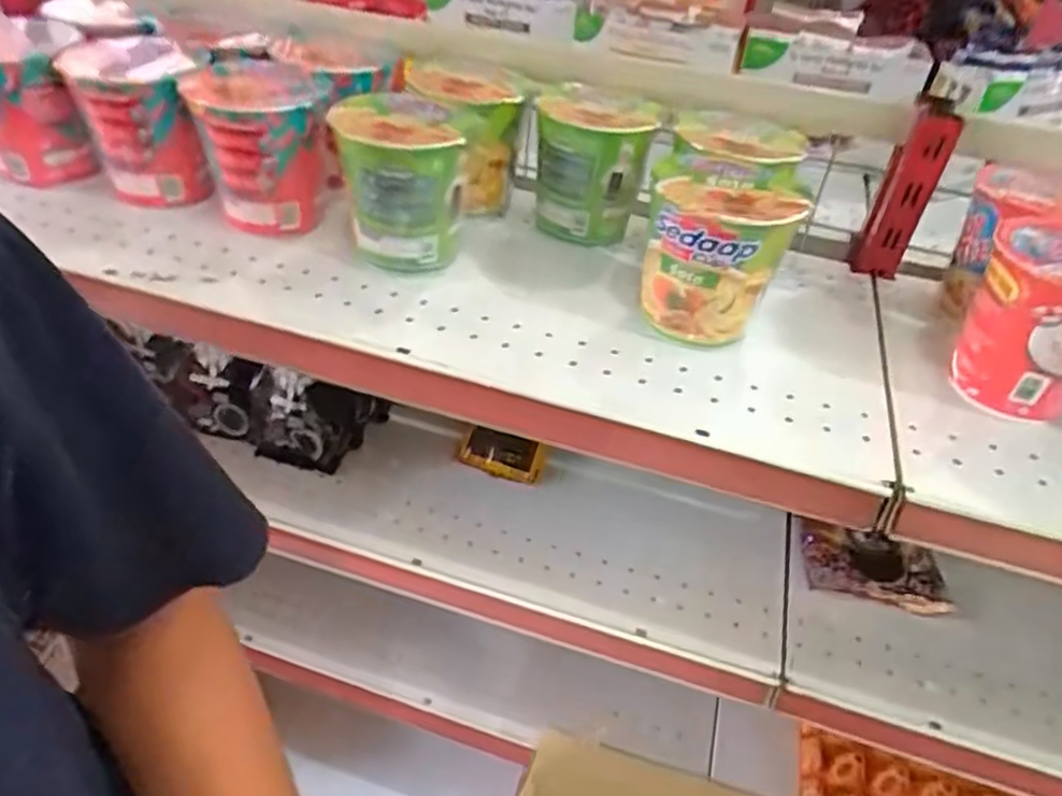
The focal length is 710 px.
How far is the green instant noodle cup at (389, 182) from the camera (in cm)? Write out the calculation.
Edge pixels: (397, 92), (397, 271)
True size ≈ 13.6 cm
Size in the image = 271 - 92 = 179 px
Distance from the camera = focal length × true size / size in the image = 710 × 13.6 / 179 = 53.9 cm
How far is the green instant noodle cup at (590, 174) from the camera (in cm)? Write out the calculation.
Edge pixels: (592, 88), (592, 246)
True size ≈ 13.4 cm
Size in the image = 246 - 88 = 158 px
Distance from the camera = focal length × true size / size in the image = 710 × 13.4 / 158 = 60.2 cm
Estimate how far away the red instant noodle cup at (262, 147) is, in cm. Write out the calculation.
Edge pixels: (252, 59), (252, 233)
True size ≈ 14.0 cm
Size in the image = 233 - 59 = 174 px
Distance from the camera = focal length × true size / size in the image = 710 × 14.0 / 174 = 57.1 cm
